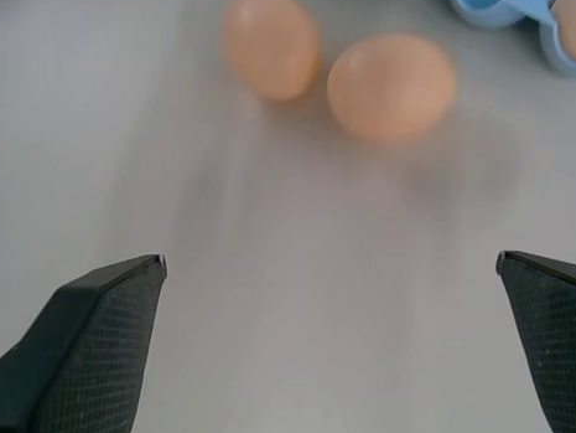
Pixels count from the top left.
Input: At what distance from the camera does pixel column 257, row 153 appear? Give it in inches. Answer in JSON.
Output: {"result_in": 8.2}
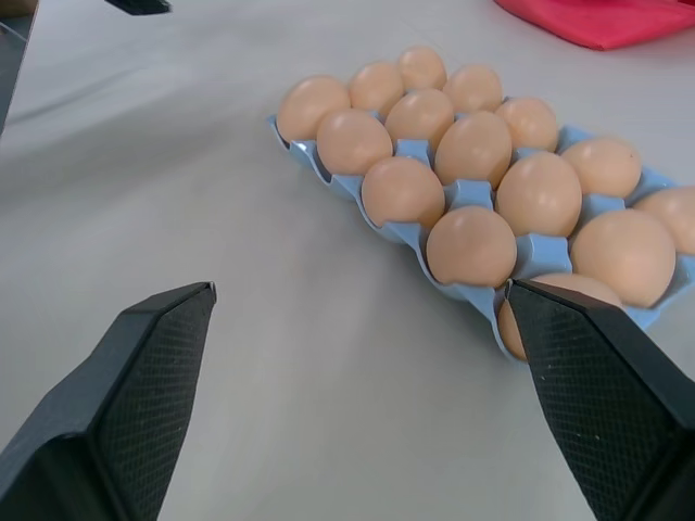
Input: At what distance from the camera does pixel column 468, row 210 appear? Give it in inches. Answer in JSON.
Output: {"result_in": 7.3}
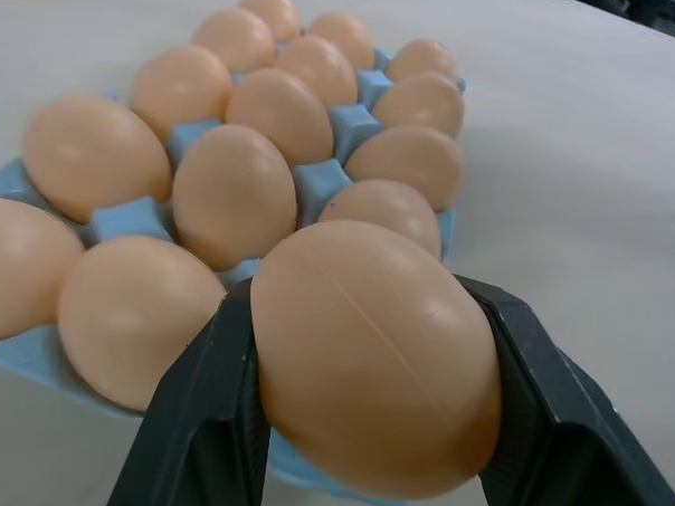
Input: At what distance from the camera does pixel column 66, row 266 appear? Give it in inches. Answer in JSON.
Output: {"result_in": 4.5}
